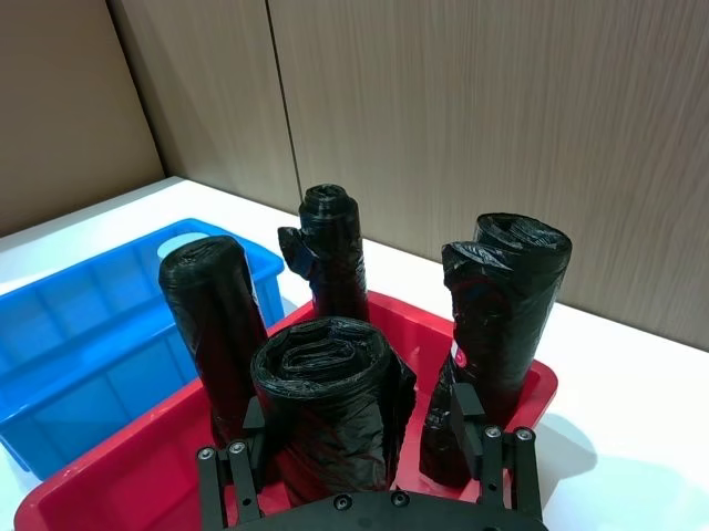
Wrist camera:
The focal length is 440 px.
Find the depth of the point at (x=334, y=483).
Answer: 14.7 centimetres
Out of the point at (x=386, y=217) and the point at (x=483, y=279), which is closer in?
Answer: The point at (x=483, y=279)
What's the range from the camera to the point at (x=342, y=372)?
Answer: 13.5 centimetres
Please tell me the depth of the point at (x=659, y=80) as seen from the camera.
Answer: 28.2 centimetres
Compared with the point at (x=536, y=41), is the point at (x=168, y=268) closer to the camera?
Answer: Yep
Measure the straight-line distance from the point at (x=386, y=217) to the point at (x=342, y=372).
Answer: 39.1 centimetres
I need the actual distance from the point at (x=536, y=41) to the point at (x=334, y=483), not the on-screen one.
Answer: 33.0 centimetres
